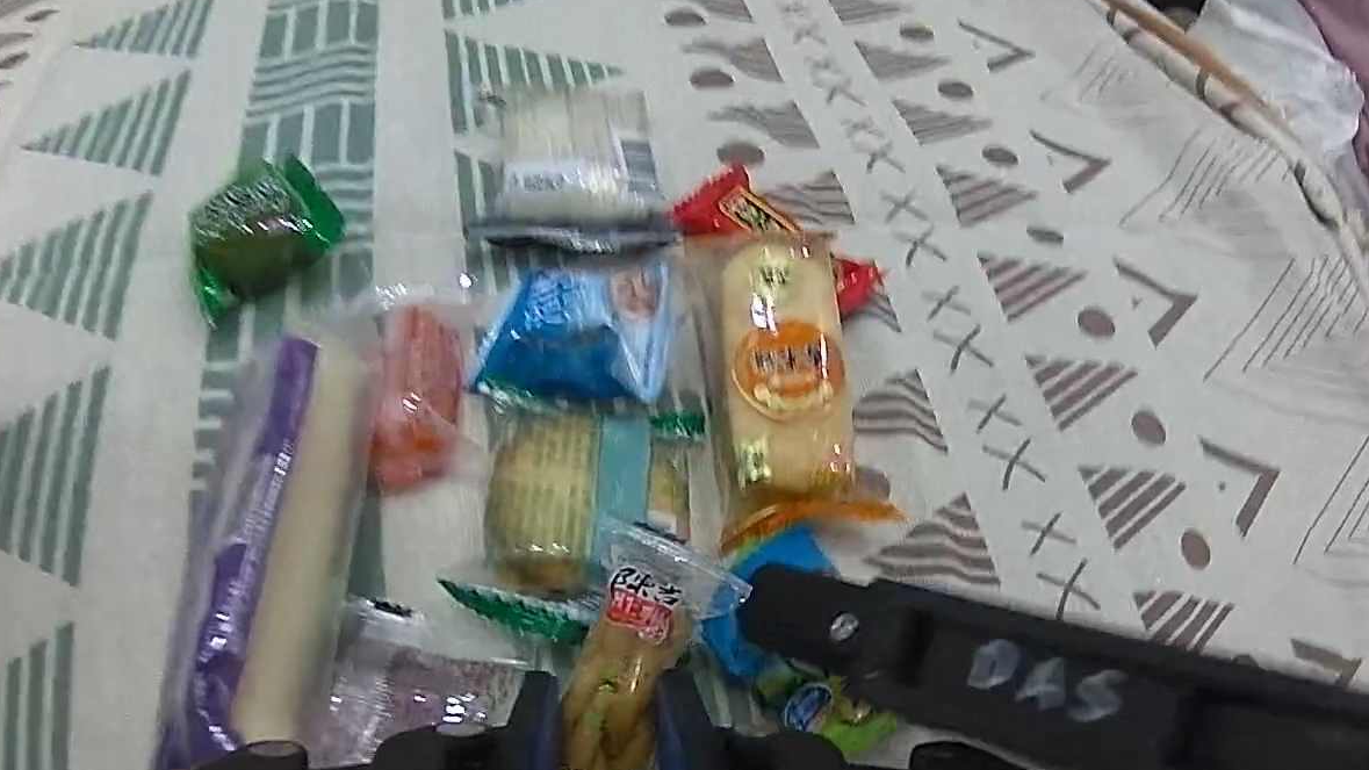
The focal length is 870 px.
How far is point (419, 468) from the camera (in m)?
0.21
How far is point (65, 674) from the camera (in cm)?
17.8
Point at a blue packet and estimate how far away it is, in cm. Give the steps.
Location: (575, 336)
Edge pixels: (572, 400), (575, 269)
Span in the image = sqrt((575 - 572)**2 + (400 - 269)**2) = 131 px
Physical span ~ 3.6 cm
Depth = focal length * physical span / span in the image = 870 * 3.6 / 131 = 23.9 cm
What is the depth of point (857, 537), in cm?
22.7
